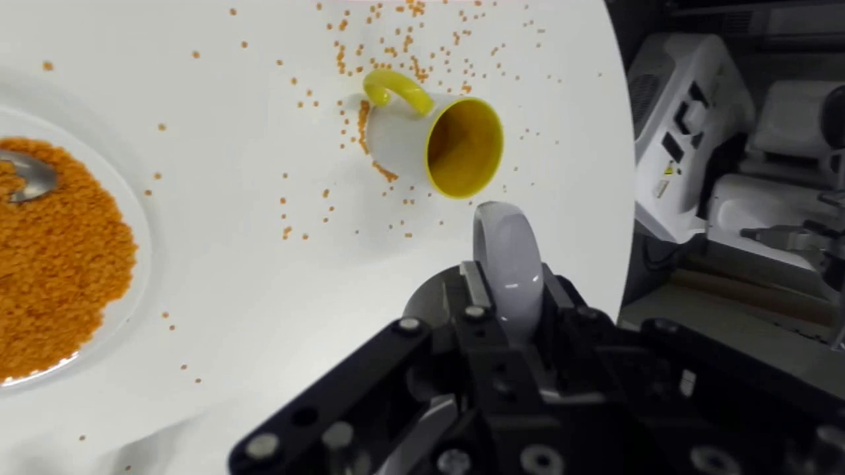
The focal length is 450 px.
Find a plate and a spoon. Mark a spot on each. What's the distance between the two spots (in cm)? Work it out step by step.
Plate: at (137, 214), depth ≈ 31.6 cm
Spoon: at (31, 176), depth ≈ 27.8 cm
Offset across the image ≈ 4.8 cm
Depth offset = 31.6 − 27.8 = 3.8 cm
Total distance = √(offset across the image² + depth offset²) = √(4.8² + 3.8²) = 6.1 cm
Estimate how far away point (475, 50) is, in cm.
45.1
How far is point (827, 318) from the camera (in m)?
2.01
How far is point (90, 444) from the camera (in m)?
0.35
